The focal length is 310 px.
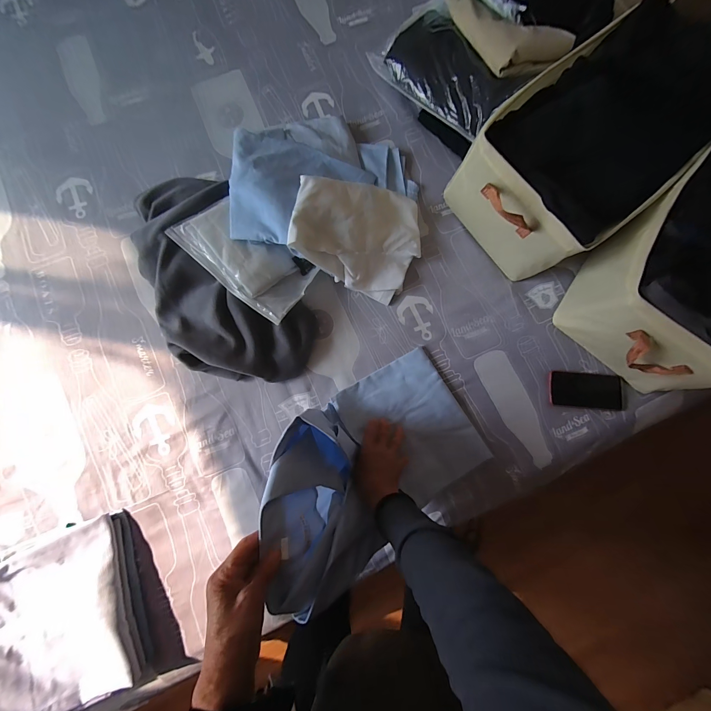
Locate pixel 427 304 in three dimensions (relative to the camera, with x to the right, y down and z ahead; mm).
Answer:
(164, -115, 709)

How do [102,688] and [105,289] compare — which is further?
[105,289]

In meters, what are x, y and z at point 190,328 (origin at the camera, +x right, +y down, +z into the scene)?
(-0.334, -0.055, 0.632)

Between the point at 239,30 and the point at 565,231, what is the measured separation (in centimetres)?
93.3

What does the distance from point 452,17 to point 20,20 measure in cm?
106.2

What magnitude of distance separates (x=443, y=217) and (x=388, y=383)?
41.3cm

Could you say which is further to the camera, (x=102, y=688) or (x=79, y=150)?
(x=79, y=150)

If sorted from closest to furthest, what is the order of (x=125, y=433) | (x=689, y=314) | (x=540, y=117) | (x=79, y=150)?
(x=689, y=314) < (x=540, y=117) < (x=125, y=433) < (x=79, y=150)

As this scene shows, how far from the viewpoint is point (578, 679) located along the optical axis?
235 millimetres

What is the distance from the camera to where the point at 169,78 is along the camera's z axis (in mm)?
771

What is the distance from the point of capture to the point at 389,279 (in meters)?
0.691

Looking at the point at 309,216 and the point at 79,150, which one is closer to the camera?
the point at 309,216

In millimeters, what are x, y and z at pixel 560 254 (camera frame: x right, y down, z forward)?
(385, -190, 588)

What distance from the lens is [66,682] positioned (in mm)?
543

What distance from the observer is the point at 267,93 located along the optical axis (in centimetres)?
77.2

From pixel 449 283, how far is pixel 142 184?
759 mm

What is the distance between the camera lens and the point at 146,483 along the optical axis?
0.634 metres

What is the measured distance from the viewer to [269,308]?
0.627m

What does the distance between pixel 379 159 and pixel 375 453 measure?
65.3 centimetres

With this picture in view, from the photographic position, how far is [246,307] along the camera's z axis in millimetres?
632

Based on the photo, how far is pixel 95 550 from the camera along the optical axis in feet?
1.900

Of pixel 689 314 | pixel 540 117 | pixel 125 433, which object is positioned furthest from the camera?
pixel 125 433

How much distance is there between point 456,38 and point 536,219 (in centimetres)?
48.7
